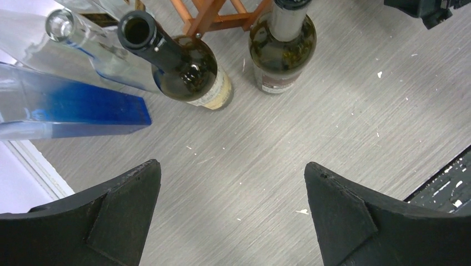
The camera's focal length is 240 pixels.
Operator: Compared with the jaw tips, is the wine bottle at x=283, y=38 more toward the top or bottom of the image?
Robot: The wine bottle at x=283, y=38 is nearer the top of the image than the jaw tips.
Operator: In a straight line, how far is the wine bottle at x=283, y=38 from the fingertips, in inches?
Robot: 5.3 inches away.
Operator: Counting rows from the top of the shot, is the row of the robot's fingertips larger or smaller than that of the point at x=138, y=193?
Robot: The row number is smaller for the robot's fingertips.
